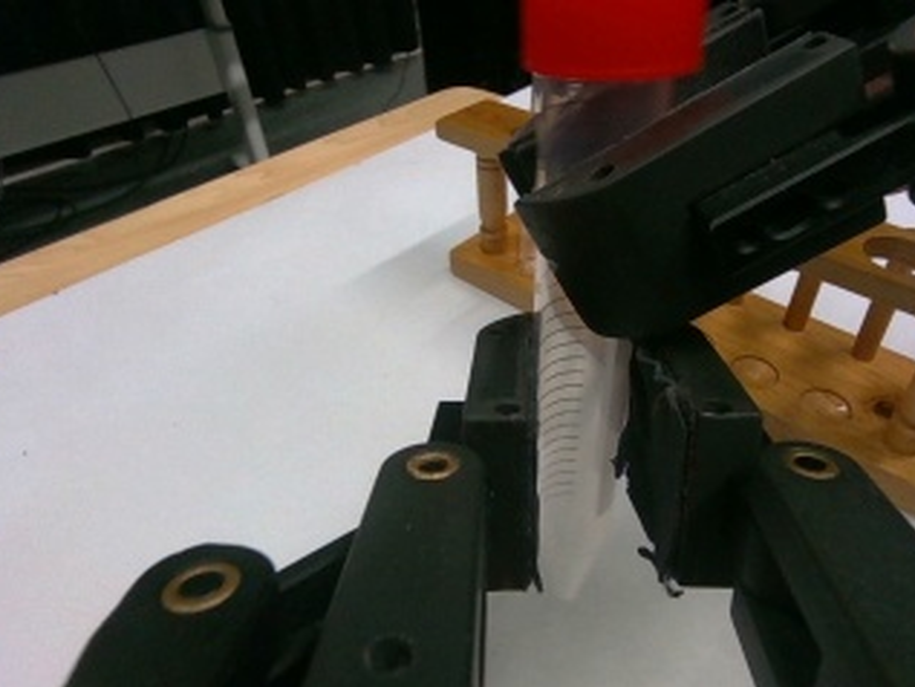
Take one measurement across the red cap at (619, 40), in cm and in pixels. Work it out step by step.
True size ≈ 1.9 cm
Endpoints: (523, 40), (699, 40)
Apparent size = 699 − 523 = 176 px
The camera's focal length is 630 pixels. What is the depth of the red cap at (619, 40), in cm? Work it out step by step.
Distance from the camera = focal length × true size ÷ apparent size = 630 × 1.9 ÷ 176 = 6.8 cm
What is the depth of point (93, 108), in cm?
144.5
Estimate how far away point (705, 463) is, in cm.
7.4
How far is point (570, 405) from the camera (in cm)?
9.0
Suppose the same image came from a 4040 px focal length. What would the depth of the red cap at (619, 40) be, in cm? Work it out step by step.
Distance from the camera = focal length × true size ÷ apparent size = 4040 × 1.9 ÷ 176 = 43.6 cm
